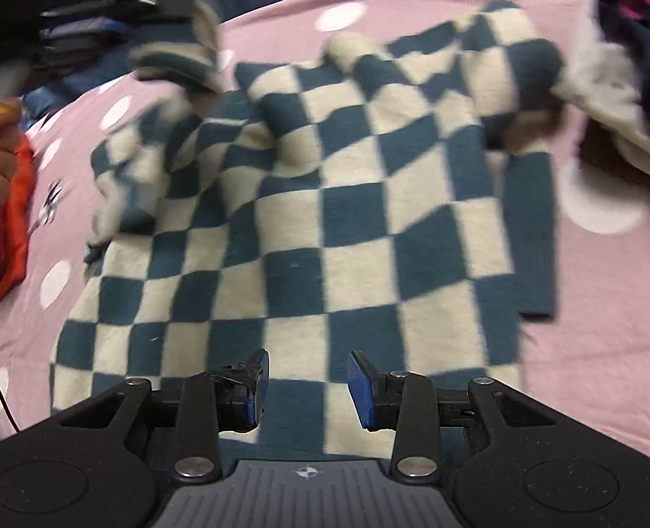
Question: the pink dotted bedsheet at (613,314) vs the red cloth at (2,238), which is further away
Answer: That would be the red cloth.

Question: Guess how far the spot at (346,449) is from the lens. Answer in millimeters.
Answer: It's roughly 211 mm from the lens.

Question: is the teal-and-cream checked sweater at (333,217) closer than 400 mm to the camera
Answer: yes

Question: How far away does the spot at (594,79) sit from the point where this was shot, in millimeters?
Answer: I'd say 150 mm.

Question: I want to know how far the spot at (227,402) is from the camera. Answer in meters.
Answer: I'd say 0.086 m.

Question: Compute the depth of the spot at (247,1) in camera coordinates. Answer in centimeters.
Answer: Somewhere near 75.6 cm.

